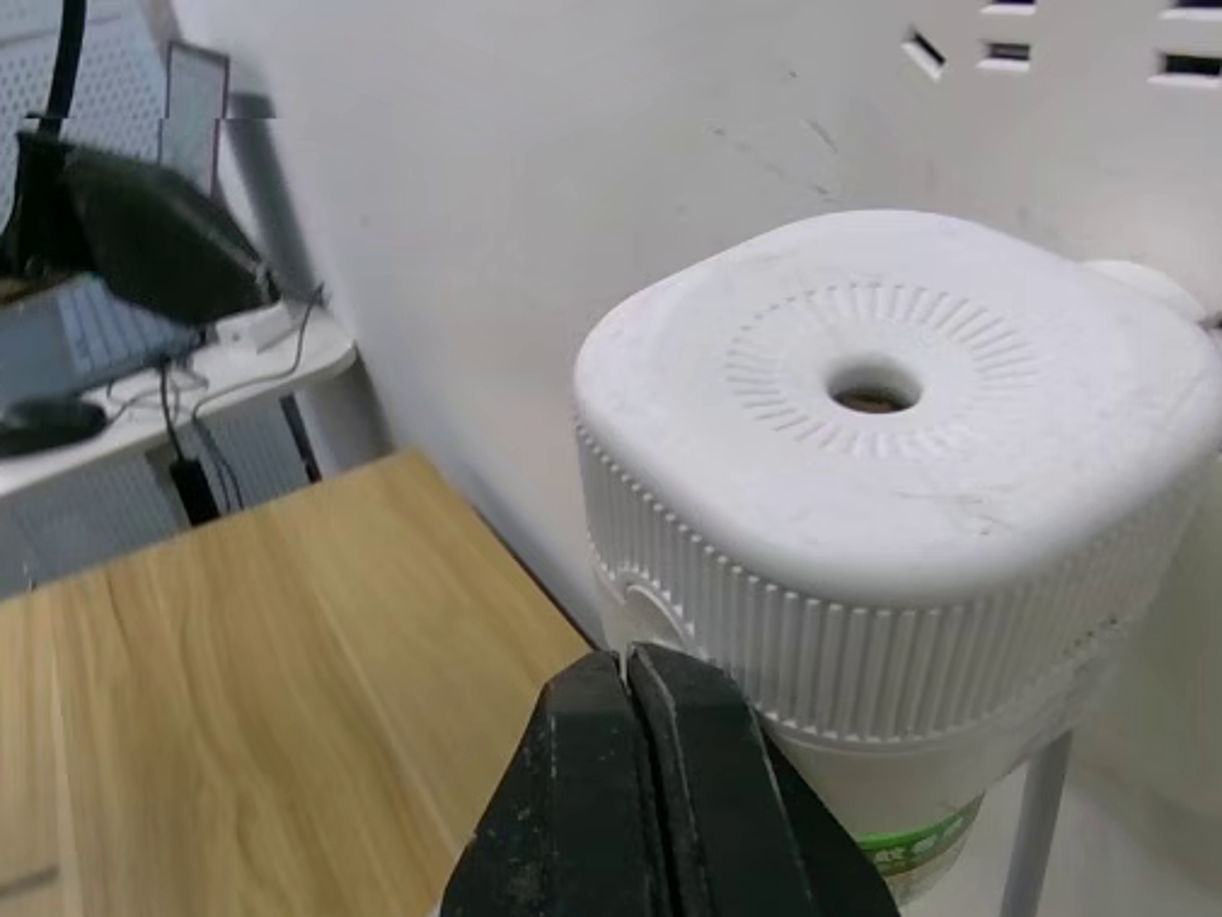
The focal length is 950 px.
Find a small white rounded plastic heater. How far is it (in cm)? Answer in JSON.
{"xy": [898, 453], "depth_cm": 8.2}
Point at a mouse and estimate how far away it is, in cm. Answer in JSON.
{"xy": [32, 424], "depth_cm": 82.9}
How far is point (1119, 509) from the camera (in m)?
0.077
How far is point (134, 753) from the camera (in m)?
0.455
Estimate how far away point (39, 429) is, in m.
0.828
